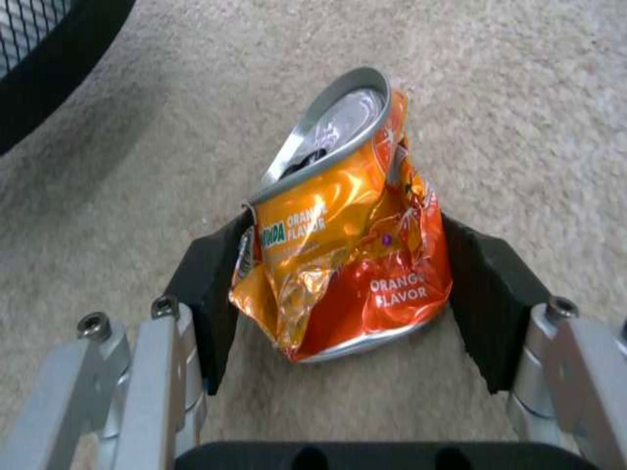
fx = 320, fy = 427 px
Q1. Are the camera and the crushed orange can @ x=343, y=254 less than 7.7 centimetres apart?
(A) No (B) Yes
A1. A

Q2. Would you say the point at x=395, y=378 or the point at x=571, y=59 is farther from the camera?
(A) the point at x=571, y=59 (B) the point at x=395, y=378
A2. A

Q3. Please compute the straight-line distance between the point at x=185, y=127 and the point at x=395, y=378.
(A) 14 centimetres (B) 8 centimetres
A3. A

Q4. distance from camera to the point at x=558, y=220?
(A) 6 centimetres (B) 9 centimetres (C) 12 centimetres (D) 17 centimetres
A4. C

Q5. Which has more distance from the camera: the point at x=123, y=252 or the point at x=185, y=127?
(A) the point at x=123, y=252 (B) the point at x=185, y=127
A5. B

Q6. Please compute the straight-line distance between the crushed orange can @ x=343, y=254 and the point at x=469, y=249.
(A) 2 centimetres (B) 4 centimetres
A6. B

